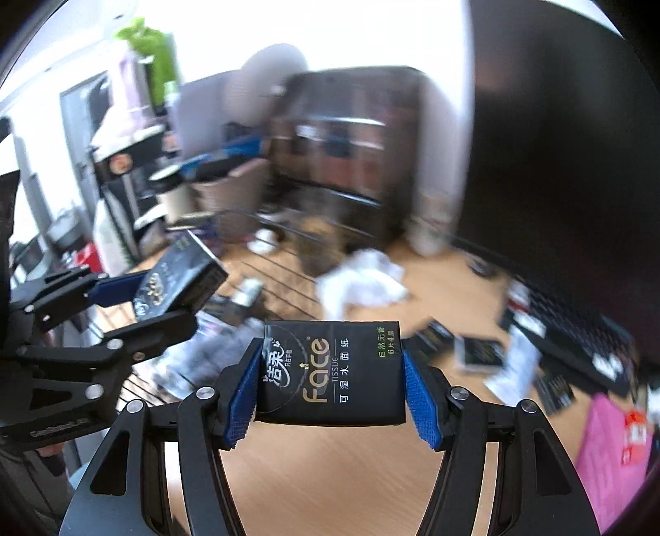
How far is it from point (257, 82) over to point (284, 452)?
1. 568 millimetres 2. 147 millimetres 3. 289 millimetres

1

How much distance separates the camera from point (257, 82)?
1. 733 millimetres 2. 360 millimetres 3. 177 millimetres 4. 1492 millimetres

2

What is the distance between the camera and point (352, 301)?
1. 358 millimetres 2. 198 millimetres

1

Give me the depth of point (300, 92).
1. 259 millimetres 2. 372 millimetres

2

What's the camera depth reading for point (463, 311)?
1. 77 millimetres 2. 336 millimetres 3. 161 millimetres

2

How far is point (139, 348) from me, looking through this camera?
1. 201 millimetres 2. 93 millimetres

2

